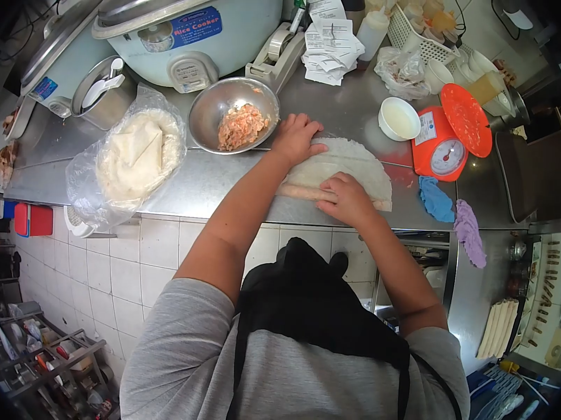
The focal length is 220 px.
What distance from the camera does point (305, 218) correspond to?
16.17 inches

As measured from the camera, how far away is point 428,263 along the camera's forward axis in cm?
69.3

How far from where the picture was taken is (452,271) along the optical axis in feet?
1.404

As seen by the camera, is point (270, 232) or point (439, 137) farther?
point (270, 232)

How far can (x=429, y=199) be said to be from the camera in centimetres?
40.8

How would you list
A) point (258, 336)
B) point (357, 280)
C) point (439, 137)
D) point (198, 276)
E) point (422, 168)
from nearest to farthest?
point (258, 336)
point (198, 276)
point (439, 137)
point (422, 168)
point (357, 280)

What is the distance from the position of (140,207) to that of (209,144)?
0.701ft

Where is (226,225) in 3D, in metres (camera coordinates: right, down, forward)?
(-0.067, 0.019, 0.264)

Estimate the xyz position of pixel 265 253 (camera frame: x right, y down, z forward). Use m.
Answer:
(-0.084, 0.250, 1.211)

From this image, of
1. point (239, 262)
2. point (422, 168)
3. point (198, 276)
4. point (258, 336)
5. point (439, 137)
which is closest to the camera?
point (258, 336)

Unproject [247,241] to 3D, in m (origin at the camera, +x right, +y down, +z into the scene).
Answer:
(-0.046, 0.044, 0.295)

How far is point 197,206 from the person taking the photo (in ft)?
1.339

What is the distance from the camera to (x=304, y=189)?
39.8cm

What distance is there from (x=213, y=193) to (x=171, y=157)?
0.123 metres

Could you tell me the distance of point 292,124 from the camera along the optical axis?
397 millimetres

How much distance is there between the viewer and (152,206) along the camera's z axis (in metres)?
0.408

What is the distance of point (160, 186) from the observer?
40.4cm

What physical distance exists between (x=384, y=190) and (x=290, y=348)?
366mm

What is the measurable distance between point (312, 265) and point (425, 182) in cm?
47.4

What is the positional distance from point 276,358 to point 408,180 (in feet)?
1.505

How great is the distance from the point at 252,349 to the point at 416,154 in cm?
50.2

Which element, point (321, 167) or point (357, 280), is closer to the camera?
point (321, 167)

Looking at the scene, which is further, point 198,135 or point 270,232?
point 270,232
